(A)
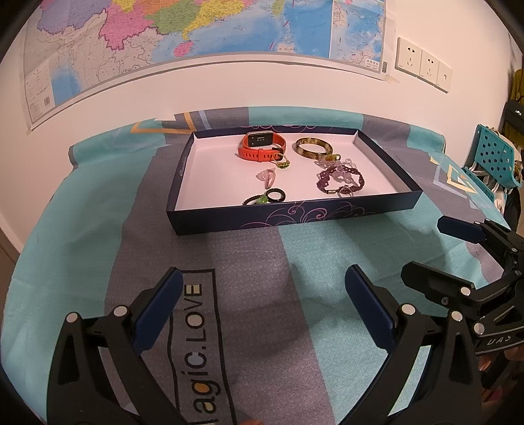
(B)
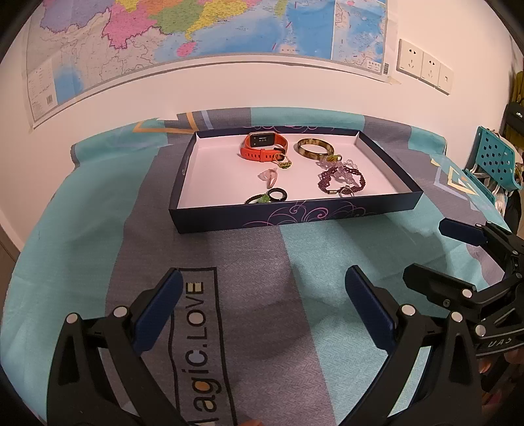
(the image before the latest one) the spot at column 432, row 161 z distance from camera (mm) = 341
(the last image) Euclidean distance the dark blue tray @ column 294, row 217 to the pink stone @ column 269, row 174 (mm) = 75
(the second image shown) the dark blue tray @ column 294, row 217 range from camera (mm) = 194
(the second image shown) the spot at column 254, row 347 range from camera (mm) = 116
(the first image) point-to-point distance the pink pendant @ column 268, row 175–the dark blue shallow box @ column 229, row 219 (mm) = 89
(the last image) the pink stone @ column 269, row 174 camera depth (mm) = 244
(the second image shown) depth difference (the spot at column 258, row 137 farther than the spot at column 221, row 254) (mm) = 128
